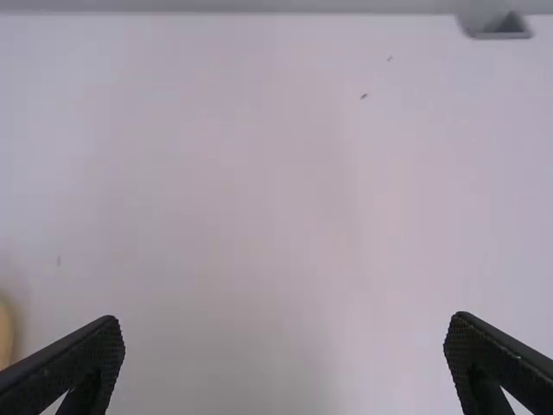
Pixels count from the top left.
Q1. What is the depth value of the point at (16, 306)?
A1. about 162 millimetres

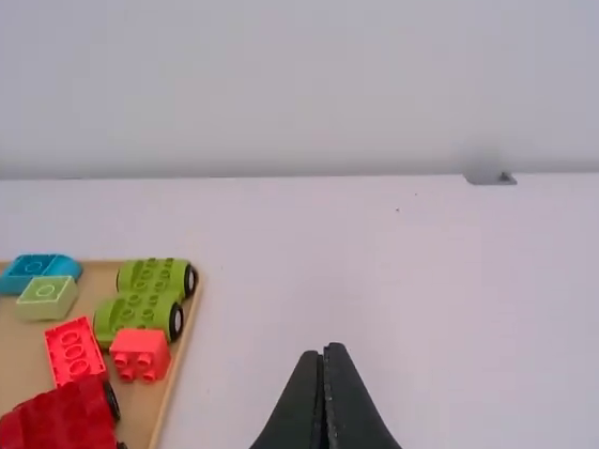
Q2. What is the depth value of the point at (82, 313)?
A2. about 363 millimetres

